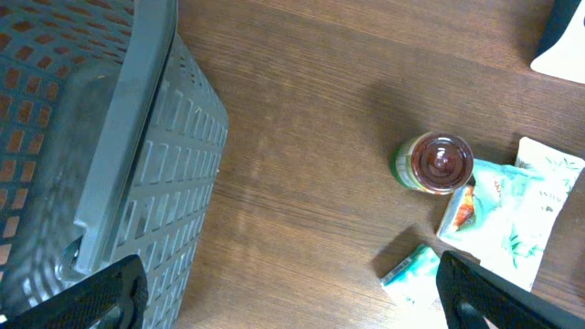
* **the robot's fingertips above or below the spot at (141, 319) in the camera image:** above
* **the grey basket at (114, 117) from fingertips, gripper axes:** 0.087 m left, 0.030 m up, 0.069 m forward
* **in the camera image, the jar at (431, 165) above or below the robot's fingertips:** above
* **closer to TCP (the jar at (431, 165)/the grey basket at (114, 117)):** the grey basket
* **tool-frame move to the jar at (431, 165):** 0.146 m right, 0.066 m down, 0.210 m forward
